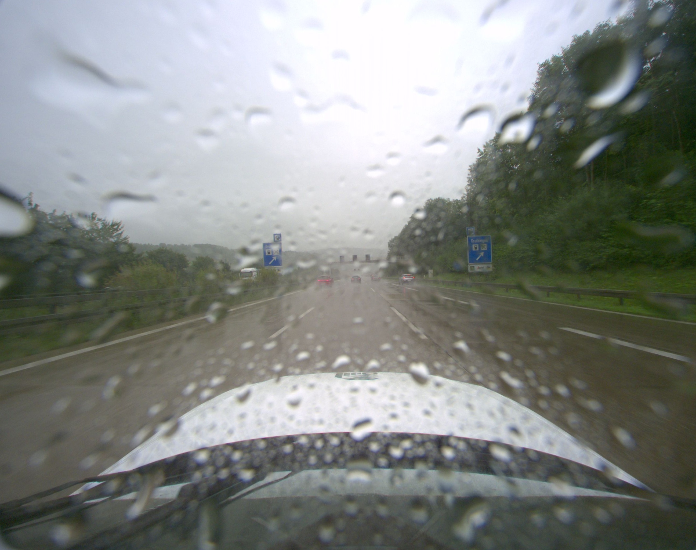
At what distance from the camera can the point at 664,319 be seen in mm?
8091

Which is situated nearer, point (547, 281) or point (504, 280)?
point (547, 281)

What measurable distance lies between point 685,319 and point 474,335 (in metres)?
7.21

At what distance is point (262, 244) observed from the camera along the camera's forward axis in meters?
27.0

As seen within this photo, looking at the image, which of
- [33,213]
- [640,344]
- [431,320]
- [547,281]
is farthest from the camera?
[33,213]

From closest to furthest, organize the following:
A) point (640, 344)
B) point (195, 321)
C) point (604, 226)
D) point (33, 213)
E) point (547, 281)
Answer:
point (640, 344)
point (195, 321)
point (604, 226)
point (547, 281)
point (33, 213)

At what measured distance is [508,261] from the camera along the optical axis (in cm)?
2557

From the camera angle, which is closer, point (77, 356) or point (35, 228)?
point (77, 356)

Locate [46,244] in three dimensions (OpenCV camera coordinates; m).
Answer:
(-29.11, -2.73, 24.78)

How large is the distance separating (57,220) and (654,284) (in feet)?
158

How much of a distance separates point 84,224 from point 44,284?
8802 millimetres

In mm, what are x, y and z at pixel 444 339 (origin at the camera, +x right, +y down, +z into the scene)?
(2146, 1524, 6082)

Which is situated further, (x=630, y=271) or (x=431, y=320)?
(x=630, y=271)

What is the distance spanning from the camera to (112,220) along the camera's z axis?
117ft

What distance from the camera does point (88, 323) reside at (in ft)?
24.6

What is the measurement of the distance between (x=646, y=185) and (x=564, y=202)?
3850 millimetres

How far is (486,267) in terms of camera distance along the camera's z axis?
2651 cm

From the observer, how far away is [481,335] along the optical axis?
6410 mm

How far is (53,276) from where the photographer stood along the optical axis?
1057 inches

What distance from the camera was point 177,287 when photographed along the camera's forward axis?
1310 cm

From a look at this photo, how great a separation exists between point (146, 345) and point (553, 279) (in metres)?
23.3

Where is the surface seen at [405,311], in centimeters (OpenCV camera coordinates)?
(213, 152, 1054)

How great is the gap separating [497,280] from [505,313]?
3.18m
